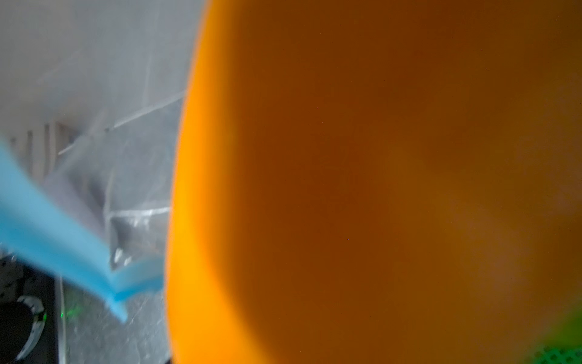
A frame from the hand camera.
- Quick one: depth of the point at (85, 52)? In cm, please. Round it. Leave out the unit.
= 32
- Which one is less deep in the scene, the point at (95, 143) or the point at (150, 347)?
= point at (150, 347)
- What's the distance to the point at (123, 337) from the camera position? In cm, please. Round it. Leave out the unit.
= 24
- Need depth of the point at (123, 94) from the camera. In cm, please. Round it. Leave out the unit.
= 39
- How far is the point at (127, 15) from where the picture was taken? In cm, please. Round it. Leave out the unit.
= 31
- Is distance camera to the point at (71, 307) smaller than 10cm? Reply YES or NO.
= NO
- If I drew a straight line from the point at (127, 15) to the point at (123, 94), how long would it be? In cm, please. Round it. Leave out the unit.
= 13
